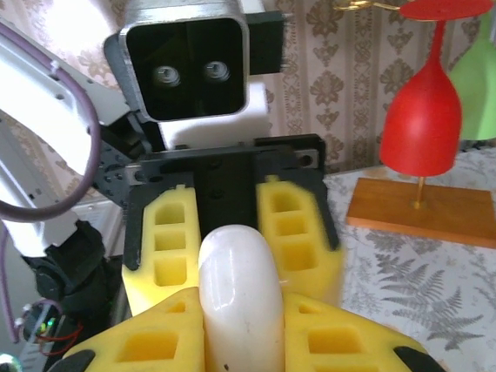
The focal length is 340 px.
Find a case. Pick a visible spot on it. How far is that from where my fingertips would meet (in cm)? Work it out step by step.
Where the fingertips would meet: pixel (243, 310), depth ~ 9.3 cm
Case: pixel (238, 303), depth ~ 7.4 cm
Ahead = object depth - fingertip depth = 7.4 - 9.3 = -1.9 cm
Right of the fingertips ~ -0.1 cm
Down from the fingertips ~ -0.9 cm
Straight-line distance = sqrt(ahead**2 + right**2 + down**2) = sqrt((-1.9)**2 + (-0.1)**2 + (-0.9)**2) = 2.1 cm
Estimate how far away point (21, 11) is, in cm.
57.7
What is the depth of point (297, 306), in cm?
8.1
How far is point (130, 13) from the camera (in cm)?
11.3
